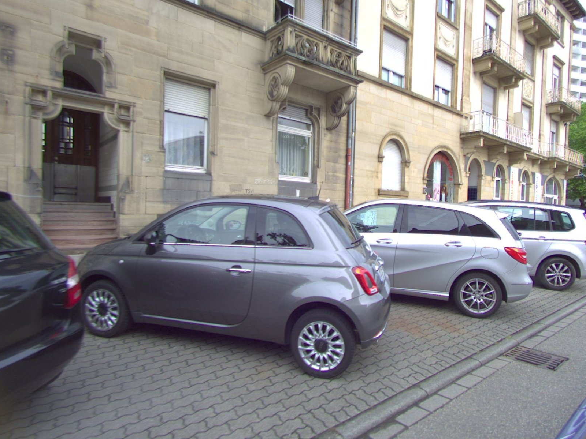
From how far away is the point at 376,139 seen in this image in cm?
1258

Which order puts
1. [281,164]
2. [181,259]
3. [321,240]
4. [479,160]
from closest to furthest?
[321,240]
[181,259]
[281,164]
[479,160]

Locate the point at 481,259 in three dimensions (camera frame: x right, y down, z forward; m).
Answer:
(2.60, 0.53, 4.90)

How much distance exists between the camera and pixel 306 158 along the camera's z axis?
37.7 feet

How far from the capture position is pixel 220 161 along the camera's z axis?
29.6 ft

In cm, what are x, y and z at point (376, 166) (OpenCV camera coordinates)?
(293, -178, 1260)

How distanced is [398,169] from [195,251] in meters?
11.6

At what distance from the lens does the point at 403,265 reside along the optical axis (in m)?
5.23

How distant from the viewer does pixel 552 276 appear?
692 centimetres

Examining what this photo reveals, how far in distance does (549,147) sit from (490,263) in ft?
72.1

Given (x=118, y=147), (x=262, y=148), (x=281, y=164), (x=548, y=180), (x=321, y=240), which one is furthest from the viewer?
(x=548, y=180)

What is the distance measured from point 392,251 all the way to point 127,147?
19.3ft

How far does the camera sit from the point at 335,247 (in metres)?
3.21

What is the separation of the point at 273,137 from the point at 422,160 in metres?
7.22

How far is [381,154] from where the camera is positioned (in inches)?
497

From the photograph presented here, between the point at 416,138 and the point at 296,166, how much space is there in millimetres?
5540

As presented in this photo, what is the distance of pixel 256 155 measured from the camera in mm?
9618

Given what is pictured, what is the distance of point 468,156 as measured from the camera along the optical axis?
16.6 m

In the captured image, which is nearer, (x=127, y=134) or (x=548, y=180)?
(x=127, y=134)

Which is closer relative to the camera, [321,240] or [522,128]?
[321,240]

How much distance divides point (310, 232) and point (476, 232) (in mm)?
3048

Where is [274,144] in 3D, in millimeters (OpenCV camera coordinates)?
(-495, -1982, 9972)

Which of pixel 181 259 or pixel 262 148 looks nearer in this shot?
pixel 181 259
